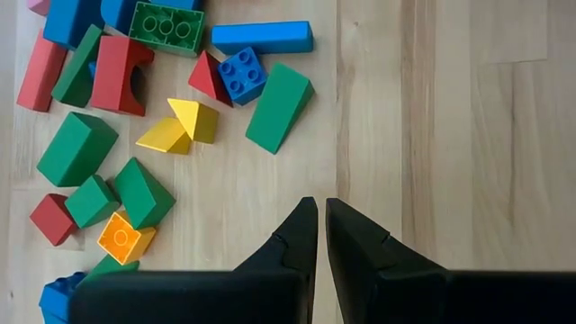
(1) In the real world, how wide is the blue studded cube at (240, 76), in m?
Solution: 0.034 m
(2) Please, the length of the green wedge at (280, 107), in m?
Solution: 0.063 m
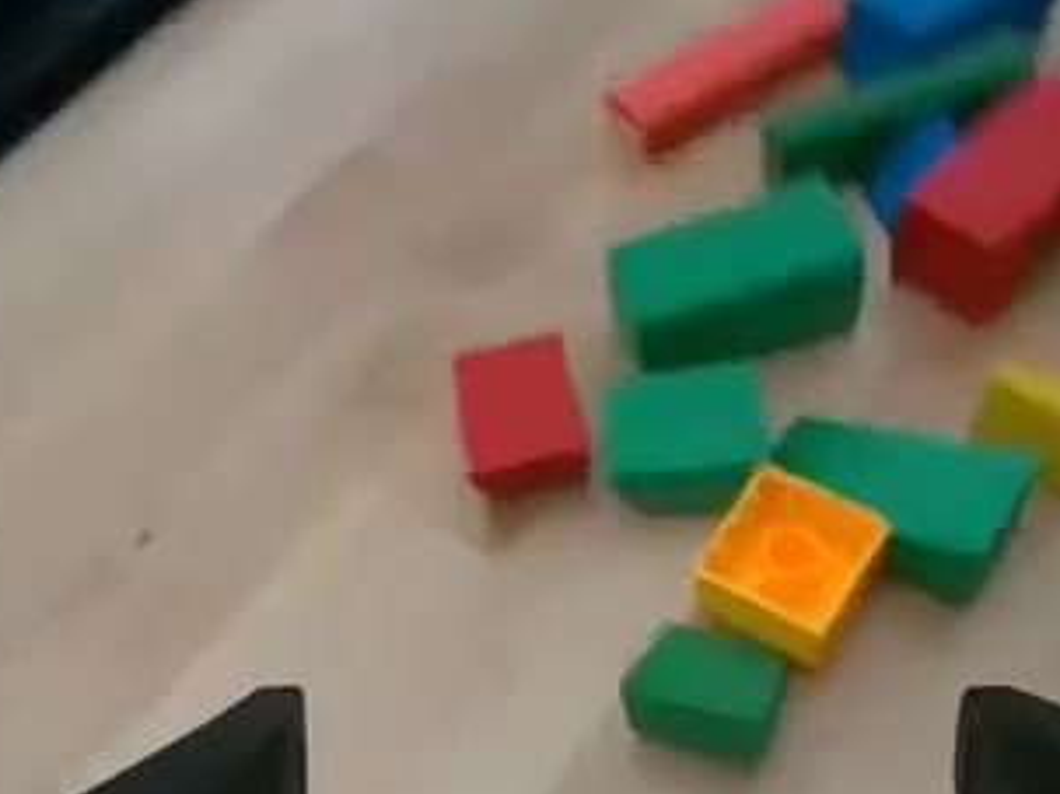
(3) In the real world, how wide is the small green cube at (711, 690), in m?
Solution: 0.033 m
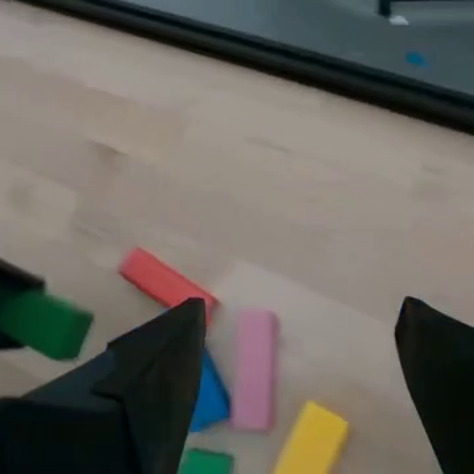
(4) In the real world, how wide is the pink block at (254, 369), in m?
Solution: 0.026 m
